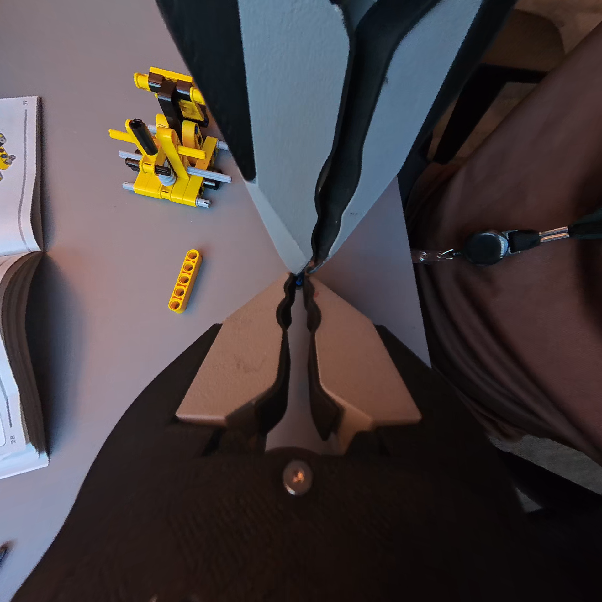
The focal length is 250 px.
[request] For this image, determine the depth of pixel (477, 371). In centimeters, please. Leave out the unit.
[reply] 24.2
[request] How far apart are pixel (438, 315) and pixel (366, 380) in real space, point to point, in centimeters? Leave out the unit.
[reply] 22.2
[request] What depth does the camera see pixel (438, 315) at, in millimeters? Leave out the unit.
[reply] 260
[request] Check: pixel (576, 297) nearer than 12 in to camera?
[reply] Yes.
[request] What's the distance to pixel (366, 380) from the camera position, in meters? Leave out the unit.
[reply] 0.074
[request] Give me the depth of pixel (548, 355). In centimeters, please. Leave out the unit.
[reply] 18.5
